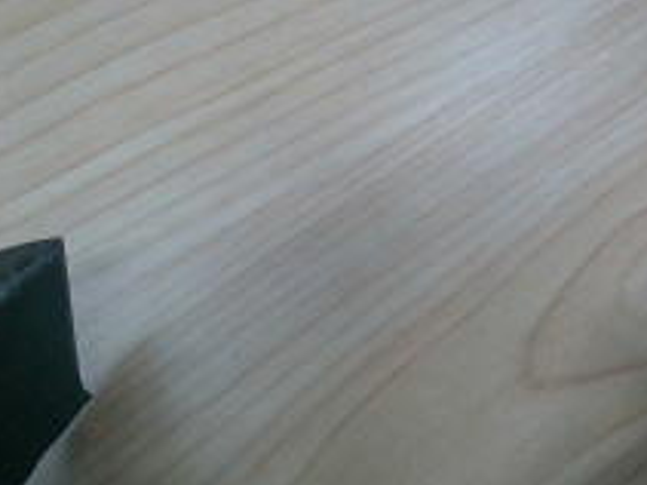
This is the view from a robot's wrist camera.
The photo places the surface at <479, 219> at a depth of 11.2 centimetres.
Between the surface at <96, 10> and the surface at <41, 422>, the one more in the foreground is the surface at <41, 422>.
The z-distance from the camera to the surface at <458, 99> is 12.3 centimetres.
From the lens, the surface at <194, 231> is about 11.3 centimetres away.
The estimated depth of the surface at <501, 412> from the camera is 9.9 centimetres.
